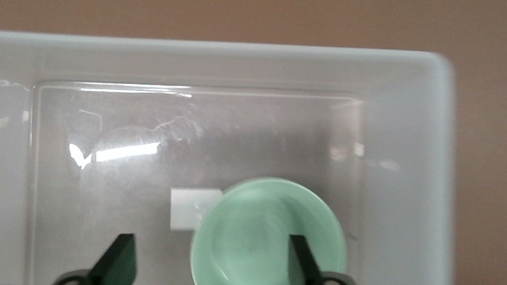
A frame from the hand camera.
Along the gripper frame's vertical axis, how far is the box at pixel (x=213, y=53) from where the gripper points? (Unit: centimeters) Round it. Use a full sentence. The up/down move of the end effector in its own frame that lines it up with the box at pixel (x=213, y=53) is 11 cm up.
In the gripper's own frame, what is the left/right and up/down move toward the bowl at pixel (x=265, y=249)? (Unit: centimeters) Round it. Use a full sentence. To line the gripper up with the bowl at pixel (x=265, y=249) in its own frame, it should move 4 cm to the right and 6 cm down.
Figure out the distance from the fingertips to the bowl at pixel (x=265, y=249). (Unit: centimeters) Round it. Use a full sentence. The straight-line distance between the gripper tips and the bowl at pixel (x=265, y=249) is 15 cm.
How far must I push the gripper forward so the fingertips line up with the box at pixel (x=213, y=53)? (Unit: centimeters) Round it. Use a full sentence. Ignoring sideways offset, the box at pixel (x=213, y=53) is ahead of the fingertips along the tool axis by 7 cm.
